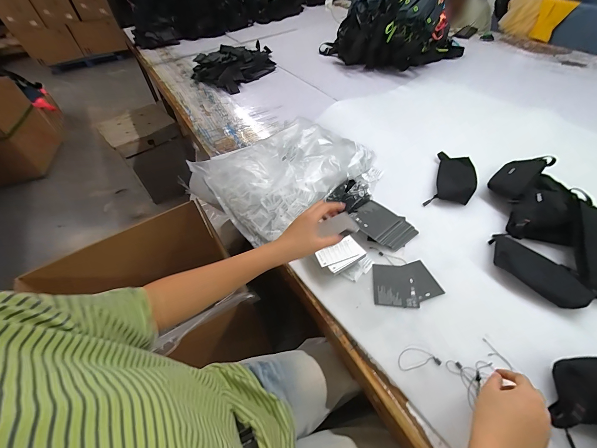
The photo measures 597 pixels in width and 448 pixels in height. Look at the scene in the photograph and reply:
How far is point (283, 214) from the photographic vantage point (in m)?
0.677

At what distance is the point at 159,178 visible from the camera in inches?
71.32

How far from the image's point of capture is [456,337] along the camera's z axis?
507mm

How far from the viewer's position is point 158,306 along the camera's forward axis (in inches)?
15.48

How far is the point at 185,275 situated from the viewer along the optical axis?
16.30 inches

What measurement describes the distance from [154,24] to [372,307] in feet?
7.828

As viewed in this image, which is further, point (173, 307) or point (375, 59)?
point (375, 59)

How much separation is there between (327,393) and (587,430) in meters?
0.402

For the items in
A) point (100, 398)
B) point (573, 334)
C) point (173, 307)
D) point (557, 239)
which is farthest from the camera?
point (557, 239)

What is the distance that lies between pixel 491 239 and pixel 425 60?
1.160 metres

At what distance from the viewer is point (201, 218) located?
112.5 centimetres

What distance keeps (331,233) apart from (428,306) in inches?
10.42

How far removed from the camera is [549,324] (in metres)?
0.515

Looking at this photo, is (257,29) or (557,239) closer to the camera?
(557,239)

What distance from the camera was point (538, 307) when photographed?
1.765 ft

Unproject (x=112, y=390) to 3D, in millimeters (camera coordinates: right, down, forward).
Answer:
(-152, 136, 222)

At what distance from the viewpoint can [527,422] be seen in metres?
0.331

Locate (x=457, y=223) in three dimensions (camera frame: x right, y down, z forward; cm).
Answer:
(40.4, -0.2, 69.1)

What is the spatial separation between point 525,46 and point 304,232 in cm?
196.9

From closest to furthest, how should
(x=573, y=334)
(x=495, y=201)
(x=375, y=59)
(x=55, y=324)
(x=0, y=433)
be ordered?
(x=0, y=433) < (x=55, y=324) < (x=573, y=334) < (x=495, y=201) < (x=375, y=59)

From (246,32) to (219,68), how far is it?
3.139ft

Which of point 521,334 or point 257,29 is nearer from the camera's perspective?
point 521,334

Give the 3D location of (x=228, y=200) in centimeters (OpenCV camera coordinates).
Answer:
(-18.7, -6.3, 72.9)
